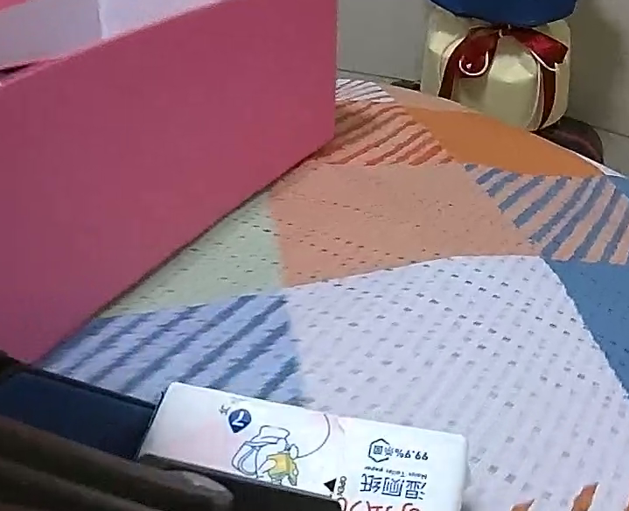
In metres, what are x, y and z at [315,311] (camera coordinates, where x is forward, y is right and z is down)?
(0.272, 0.000, 0.023)

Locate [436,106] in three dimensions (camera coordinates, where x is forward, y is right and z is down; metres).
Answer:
(0.523, 0.099, -0.125)

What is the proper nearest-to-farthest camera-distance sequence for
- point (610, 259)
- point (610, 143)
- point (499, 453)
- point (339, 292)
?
point (499, 453)
point (339, 292)
point (610, 259)
point (610, 143)

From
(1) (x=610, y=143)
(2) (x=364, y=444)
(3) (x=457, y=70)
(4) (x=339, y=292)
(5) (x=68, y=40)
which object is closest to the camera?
(2) (x=364, y=444)

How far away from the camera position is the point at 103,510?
58 mm

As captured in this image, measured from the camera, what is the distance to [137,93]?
0.815 ft

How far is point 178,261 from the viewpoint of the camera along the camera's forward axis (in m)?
0.306

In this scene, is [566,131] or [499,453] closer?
[499,453]

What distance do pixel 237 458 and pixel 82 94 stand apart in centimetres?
14.7

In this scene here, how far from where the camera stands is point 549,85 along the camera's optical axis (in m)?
0.764

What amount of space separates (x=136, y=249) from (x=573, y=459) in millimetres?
197

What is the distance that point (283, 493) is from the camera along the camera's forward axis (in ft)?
0.380

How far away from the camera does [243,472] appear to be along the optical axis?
0.467 feet

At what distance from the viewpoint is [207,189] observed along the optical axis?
1.031 feet

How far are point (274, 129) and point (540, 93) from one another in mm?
533

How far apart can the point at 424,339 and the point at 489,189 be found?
156 millimetres

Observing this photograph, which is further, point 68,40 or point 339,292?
point 68,40

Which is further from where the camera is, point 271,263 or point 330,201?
point 330,201

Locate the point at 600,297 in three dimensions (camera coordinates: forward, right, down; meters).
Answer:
(0.292, 0.136, 0.016)

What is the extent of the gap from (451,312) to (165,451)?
15.5 centimetres

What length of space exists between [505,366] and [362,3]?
897mm

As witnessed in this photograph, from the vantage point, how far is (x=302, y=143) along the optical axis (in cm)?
38.4

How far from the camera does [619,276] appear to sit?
0.311 metres
